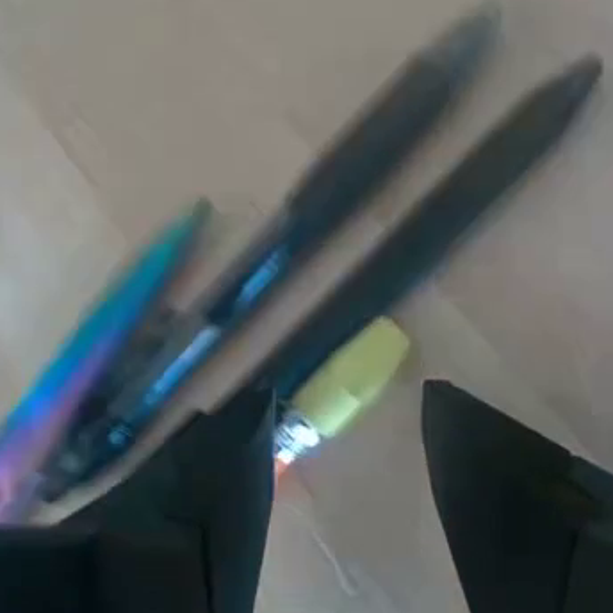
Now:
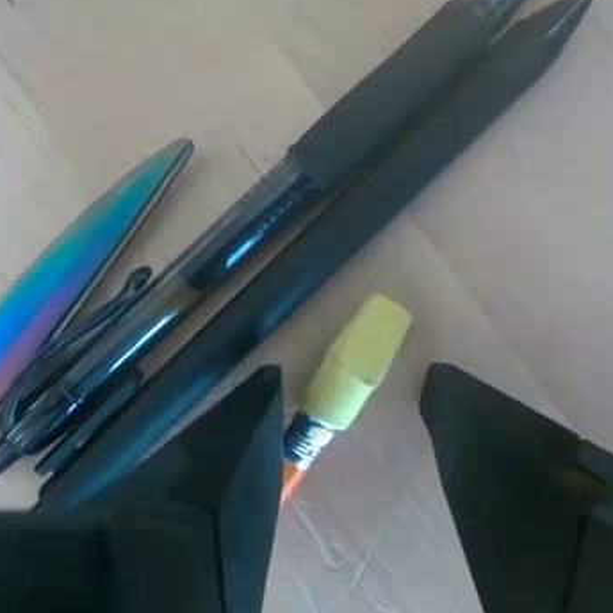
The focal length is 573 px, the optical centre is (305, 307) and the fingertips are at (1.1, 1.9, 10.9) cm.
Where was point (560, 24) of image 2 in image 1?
[572, 92]
